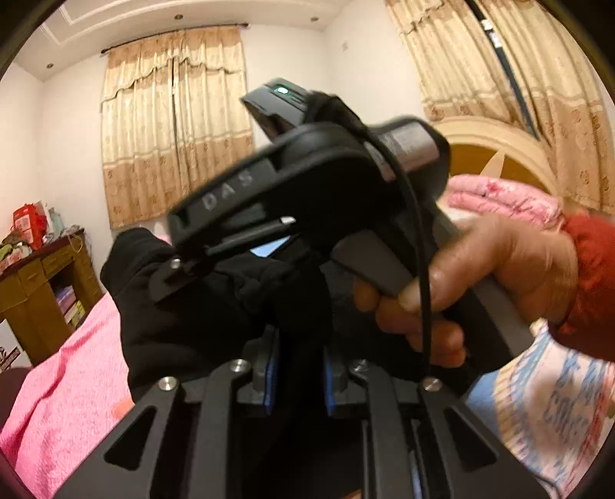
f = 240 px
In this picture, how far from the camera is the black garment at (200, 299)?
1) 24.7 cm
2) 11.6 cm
2)
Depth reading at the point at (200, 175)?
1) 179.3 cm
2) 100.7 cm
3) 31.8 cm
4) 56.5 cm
1)
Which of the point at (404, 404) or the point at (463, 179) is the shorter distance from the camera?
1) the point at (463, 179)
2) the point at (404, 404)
2)
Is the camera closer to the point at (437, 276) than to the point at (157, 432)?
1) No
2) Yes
1)
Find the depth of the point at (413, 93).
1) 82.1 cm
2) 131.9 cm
2)
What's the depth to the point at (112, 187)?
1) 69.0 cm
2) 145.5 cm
2)
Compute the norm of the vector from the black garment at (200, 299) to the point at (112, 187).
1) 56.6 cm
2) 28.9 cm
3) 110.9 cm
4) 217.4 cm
4)
